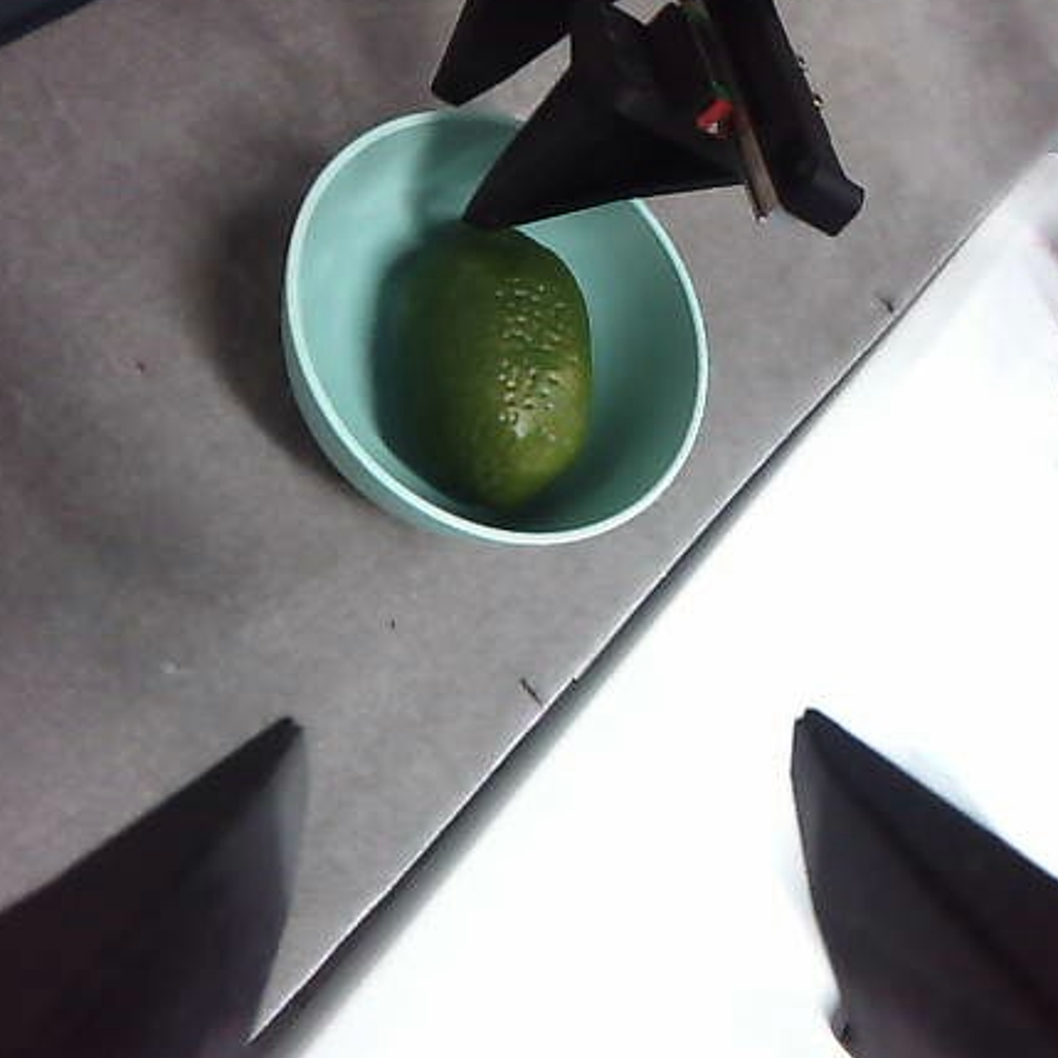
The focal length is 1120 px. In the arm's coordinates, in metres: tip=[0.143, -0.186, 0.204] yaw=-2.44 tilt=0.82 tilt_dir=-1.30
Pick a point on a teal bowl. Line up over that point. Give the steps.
Teal bowl: at (400, 181)
Going straight down, the gripper lands at: (258, 839)
Offset right in the picture: about 0.016 m
Offset up in the picture: about 0.174 m
Picture right, in the arm's axes = (cos(yaw), sin(yaw)) = (cos(-2.44), sin(-2.44)) = (-0.764, -0.645)
Picture up, in the arm's axes = (-sin(yaw), cos(yaw)) = (0.645, -0.764)
Move = offset right * picture right + offset up * picture up = 0.016 * (-0.764, -0.645) + 0.174 * (0.645, -0.764) = (0.100, -0.143) m
Target = tip + move = (0.143, -0.186) + (0.100, -0.143) = (0.243, -0.329) m
Distance to move = sqrt(0.100^2 + (-0.143)^2) = 0.174 m
Lined up to begin with (within 0.02 m)? 0.174 >= 0.02, so no
